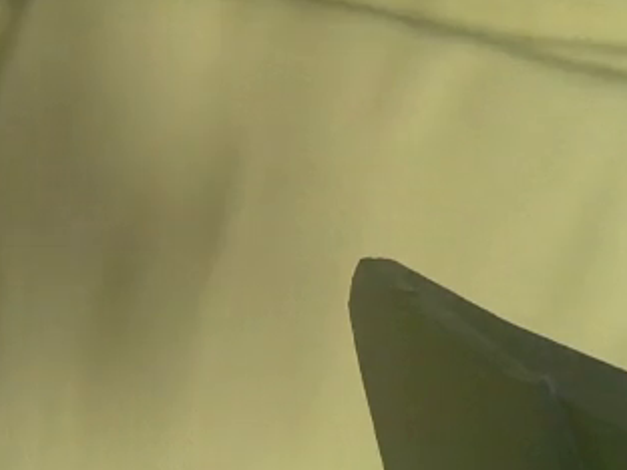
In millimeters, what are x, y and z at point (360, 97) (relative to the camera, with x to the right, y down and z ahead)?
(10, -30, 196)

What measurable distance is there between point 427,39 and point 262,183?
0.048 m

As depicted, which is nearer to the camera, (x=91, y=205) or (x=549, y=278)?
(x=91, y=205)

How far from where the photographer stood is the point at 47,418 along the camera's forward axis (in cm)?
19.7

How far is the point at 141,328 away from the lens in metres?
0.200

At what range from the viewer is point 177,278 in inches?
7.87

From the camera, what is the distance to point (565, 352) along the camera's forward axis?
108mm

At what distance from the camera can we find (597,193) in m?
0.212

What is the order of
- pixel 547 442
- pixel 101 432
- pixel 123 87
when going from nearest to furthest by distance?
pixel 547 442, pixel 123 87, pixel 101 432

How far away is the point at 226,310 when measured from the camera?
20.7 cm

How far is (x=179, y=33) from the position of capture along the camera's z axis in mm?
181

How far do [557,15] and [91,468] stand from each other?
149 mm

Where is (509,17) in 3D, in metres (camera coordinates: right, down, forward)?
(0.043, -0.049, 0.205)

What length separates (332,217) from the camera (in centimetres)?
20.3

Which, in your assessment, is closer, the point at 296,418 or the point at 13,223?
the point at 13,223

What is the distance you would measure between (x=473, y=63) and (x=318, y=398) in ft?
0.275

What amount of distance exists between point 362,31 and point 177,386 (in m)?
0.092

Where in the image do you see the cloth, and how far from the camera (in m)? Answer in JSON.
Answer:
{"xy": [274, 179], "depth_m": 0.199}
